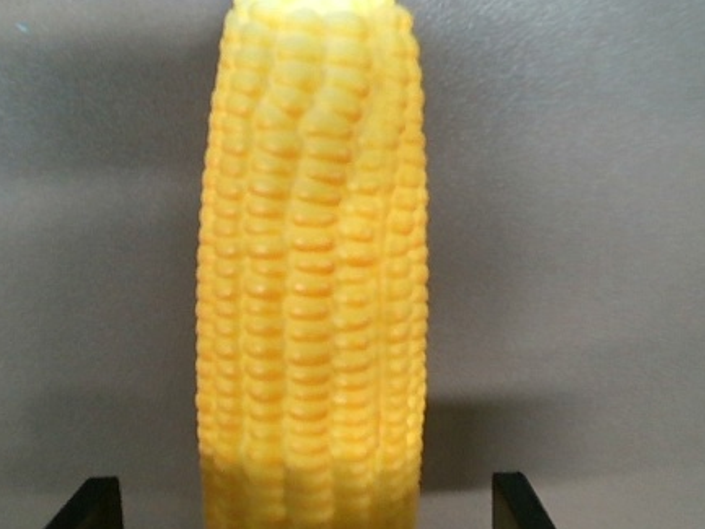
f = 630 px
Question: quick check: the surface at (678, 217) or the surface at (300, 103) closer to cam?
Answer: the surface at (300, 103)

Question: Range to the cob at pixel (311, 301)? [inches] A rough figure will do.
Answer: approx. 5 in

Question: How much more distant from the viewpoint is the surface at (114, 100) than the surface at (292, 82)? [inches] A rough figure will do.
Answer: approx. 1 in

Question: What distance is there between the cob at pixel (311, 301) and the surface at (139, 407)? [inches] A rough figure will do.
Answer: approx. 3 in

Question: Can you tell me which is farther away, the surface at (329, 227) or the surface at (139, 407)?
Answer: the surface at (139, 407)

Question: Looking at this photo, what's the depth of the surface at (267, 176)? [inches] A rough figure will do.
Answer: approx. 4 in

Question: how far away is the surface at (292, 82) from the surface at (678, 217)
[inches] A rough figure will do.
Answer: approx. 4 in

